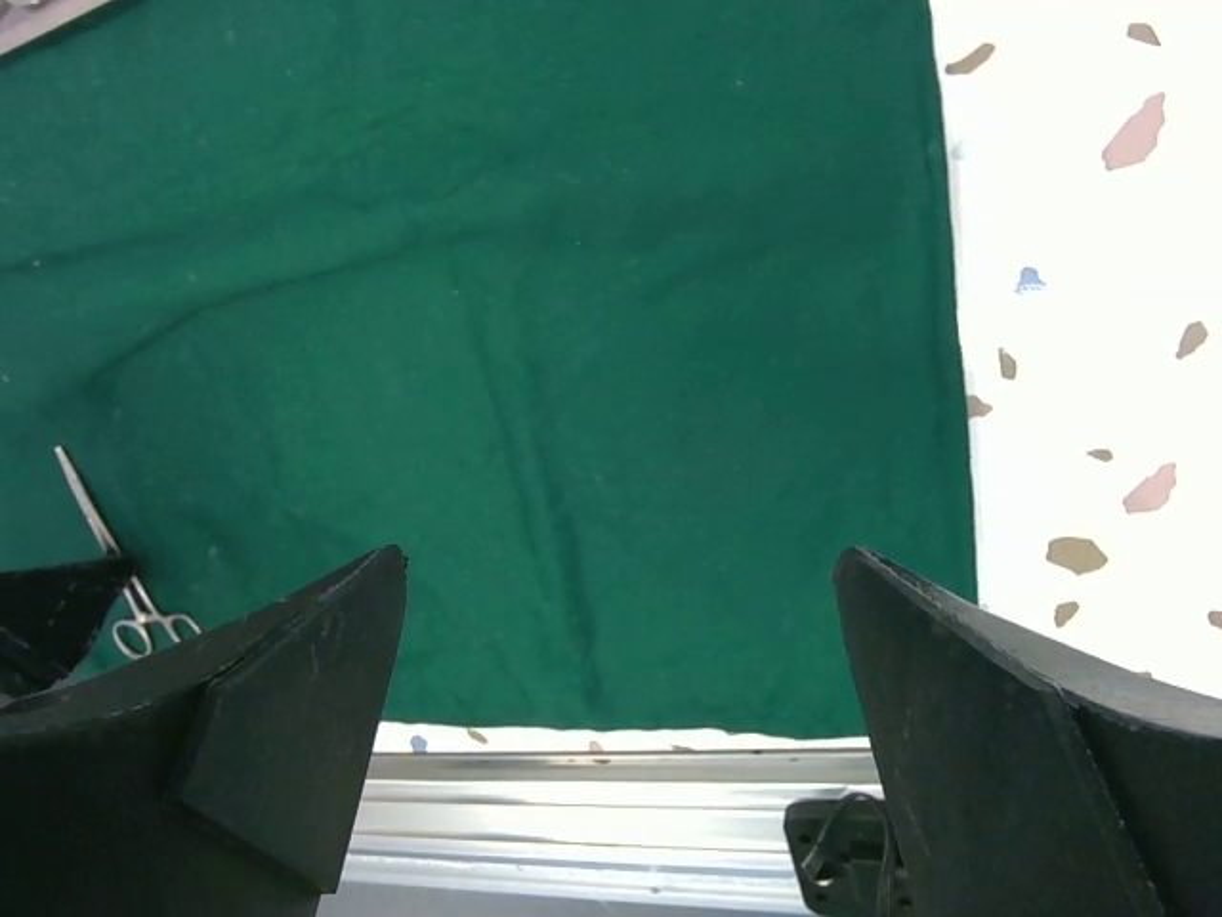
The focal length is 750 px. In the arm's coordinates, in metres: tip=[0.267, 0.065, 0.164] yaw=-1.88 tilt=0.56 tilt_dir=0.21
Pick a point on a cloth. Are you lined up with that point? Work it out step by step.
Cloth: pixel (558, 297)
Spot straight below the gripper: (743, 368)
Offset right in the image ≈ -0.072 m
Offset up in the image ≈ 0.023 m
Image right, in the arm's axes = (cos(yaw), sin(yaw)) = (cos(-1.88), sin(-1.88)) = (-0.304, -0.953)
Image up, in the arm's axes = (-sin(yaw), cos(yaw)) = (0.953, -0.304)
Move = offset right * image right + offset up * image up = -0.072 * (-0.304, -0.953) + 0.023 * (0.953, -0.304) = (0.044, 0.062) m
Goal = tip + move = (0.267, 0.065) + (0.044, 0.062) = (0.311, 0.127) m
Length of the move = sqrt(0.044^2 + 0.062^2) = 0.076 m
Lined up (within 0.02 m)? 0.076 >= 0.02, so no
